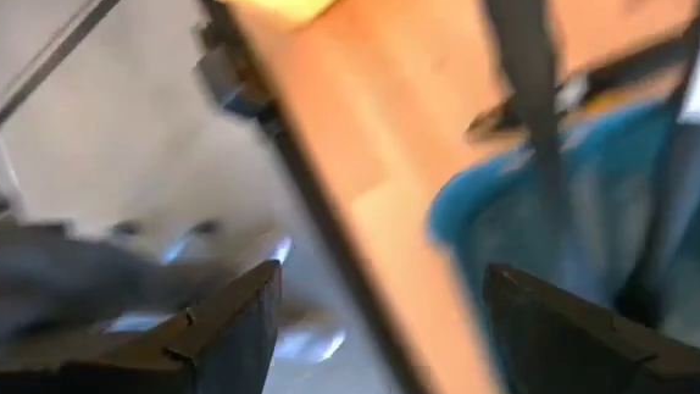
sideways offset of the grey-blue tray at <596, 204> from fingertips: right by 14.5 cm
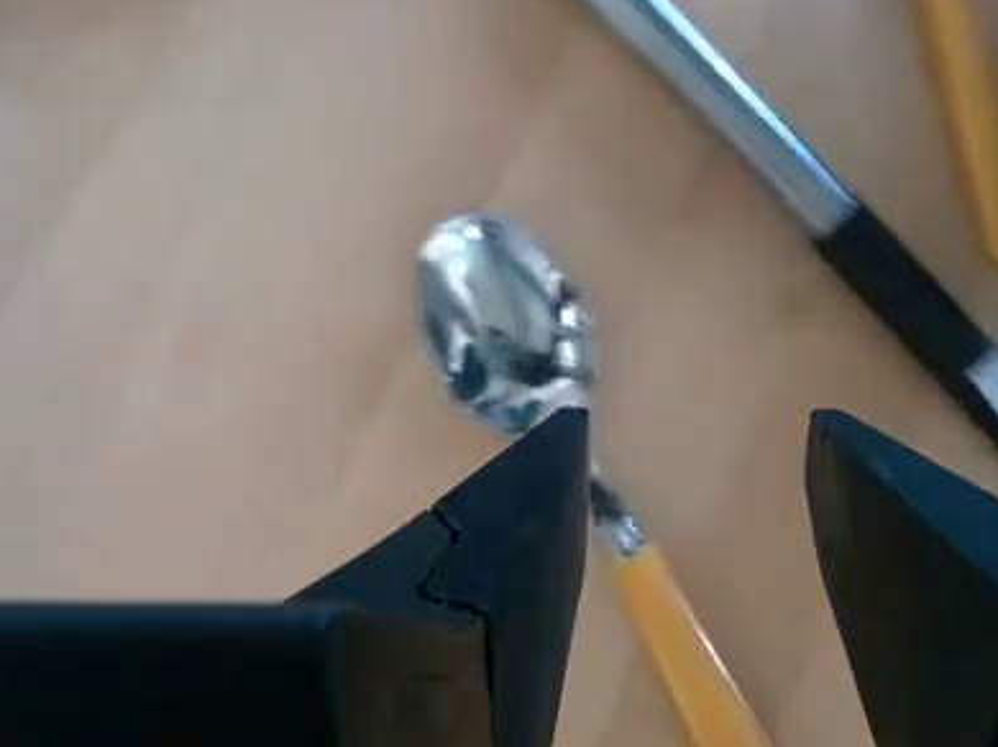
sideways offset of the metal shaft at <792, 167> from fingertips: right by 3.9 cm
